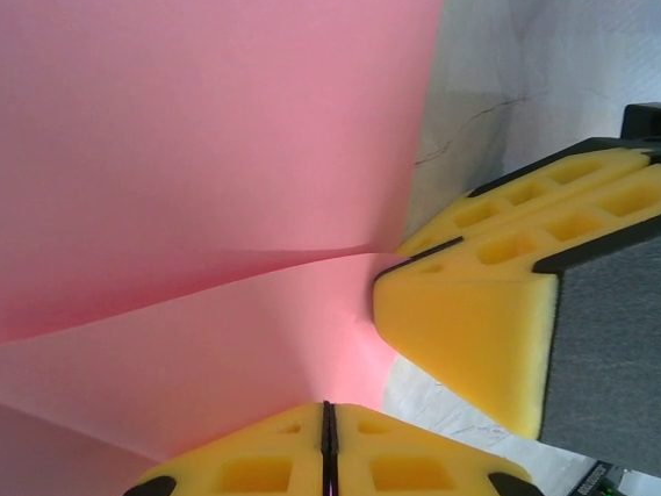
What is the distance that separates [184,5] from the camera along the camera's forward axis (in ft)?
0.207

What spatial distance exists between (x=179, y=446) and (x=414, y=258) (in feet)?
0.203

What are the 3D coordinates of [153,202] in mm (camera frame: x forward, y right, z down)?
(68, -27, -7)

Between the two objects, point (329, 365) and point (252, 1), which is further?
point (329, 365)

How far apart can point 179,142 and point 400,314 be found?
0.058m

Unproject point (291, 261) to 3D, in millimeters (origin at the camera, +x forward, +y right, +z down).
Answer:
(90, -8, 3)

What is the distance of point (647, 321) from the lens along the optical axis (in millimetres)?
75

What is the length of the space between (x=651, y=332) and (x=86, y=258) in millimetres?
90

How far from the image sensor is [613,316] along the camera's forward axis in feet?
0.248

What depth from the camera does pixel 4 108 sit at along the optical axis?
0.053 metres

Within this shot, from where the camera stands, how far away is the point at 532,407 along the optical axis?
0.083 meters

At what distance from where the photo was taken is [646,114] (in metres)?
0.125

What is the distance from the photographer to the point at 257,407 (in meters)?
0.095

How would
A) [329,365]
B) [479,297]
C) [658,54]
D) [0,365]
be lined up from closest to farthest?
1. [0,365]
2. [479,297]
3. [329,365]
4. [658,54]

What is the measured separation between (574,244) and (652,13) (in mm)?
150

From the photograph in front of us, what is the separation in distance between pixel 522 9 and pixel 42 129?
0.114m

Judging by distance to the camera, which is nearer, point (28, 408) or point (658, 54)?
point (28, 408)

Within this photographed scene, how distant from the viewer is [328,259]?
9.6 centimetres

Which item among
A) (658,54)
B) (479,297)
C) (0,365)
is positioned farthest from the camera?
(658,54)

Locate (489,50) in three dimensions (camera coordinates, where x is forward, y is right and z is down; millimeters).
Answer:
(113, 39, -49)

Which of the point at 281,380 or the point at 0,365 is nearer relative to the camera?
the point at 0,365

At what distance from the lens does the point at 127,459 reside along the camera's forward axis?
7.8cm

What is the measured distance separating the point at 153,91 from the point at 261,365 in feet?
0.182
